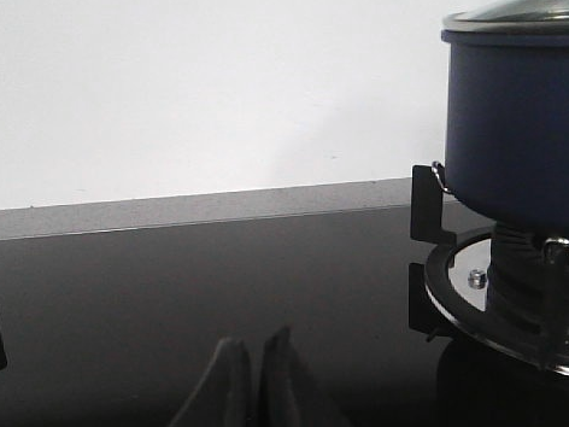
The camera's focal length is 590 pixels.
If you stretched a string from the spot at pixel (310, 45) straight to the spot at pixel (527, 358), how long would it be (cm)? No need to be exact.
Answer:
Straight line: 35 centimeters.
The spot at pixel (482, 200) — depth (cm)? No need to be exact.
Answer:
The spot at pixel (482, 200) sits about 29 centimeters away.
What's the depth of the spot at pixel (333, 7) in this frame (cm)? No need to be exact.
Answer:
Roughly 53 centimeters.
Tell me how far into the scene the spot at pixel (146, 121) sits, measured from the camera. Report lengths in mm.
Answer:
Looks like 538 millimeters.
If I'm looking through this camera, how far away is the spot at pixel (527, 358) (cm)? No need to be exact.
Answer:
Maybe 28 centimeters.
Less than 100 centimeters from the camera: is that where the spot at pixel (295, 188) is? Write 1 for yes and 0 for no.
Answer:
1
